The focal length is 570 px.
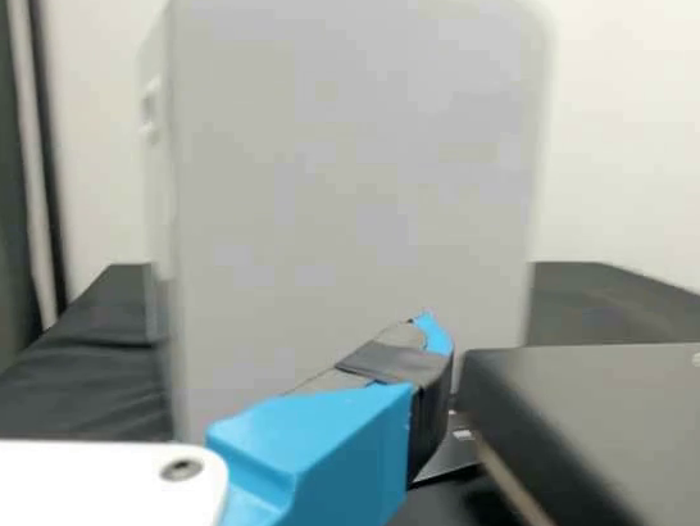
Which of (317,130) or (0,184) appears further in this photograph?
(0,184)

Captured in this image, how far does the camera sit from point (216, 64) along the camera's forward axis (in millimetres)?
332

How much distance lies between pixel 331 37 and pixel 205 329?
19.6 centimetres

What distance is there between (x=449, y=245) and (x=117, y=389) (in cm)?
35.7

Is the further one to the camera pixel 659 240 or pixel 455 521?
pixel 659 240

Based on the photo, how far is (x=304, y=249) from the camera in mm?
374

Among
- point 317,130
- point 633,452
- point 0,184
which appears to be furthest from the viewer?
point 0,184

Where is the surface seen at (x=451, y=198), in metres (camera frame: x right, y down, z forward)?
(0.072, -0.046, 0.404)

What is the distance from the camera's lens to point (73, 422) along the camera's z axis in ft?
1.623

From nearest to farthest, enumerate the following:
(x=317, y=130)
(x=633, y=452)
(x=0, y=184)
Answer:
(x=633, y=452)
(x=317, y=130)
(x=0, y=184)

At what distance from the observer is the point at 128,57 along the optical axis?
1.123m

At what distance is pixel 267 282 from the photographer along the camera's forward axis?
0.371 meters

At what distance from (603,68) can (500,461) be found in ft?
3.931

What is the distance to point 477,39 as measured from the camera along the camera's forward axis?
384 mm

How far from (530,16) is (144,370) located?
0.484 m

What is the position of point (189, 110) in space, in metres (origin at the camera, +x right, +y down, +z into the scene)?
(-0.093, -0.088, 0.333)

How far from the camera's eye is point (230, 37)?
33.2cm

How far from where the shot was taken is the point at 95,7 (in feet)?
3.602

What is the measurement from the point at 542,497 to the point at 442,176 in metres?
0.210

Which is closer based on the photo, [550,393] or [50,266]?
[550,393]

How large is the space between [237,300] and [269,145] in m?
0.100

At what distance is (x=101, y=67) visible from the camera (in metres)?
1.121

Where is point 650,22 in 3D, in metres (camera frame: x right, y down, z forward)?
(0.646, -0.516, 1.249)
